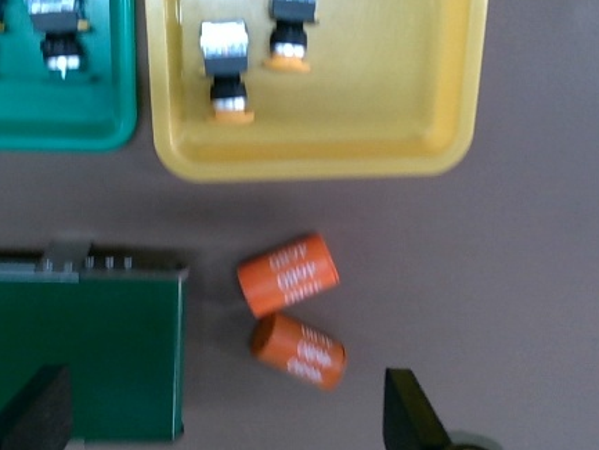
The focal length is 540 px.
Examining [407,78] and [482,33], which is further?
[407,78]

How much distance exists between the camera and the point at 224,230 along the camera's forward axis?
479 mm

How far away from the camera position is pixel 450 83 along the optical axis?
45.0 centimetres

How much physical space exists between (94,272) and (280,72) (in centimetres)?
21.7

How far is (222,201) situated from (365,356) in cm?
22.0

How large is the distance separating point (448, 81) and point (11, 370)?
16.72 inches

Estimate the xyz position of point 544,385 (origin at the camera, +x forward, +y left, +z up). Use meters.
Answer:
(0.602, -0.262, -0.171)

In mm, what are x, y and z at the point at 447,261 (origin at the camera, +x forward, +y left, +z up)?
(527, -142, -34)

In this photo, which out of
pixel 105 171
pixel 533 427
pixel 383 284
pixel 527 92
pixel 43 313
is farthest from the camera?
pixel 533 427

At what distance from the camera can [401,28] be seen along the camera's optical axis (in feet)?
1.442

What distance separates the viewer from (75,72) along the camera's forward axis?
0.410m

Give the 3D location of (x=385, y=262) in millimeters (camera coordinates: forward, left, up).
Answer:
(517, -81, -35)

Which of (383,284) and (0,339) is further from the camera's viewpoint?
(383,284)

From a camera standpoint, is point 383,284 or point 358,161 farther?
point 383,284

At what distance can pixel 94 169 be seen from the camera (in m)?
0.439

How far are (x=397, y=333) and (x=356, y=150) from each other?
19.8cm

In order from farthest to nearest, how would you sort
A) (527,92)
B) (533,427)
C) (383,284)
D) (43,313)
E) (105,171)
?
(533,427) > (383,284) > (527,92) > (105,171) > (43,313)

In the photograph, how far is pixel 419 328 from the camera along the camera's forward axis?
55.0 cm

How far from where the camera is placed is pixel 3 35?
39.1 cm

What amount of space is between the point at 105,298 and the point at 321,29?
10.78 inches

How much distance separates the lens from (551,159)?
0.507 m

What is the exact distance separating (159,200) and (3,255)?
144 millimetres

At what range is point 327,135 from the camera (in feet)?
1.519
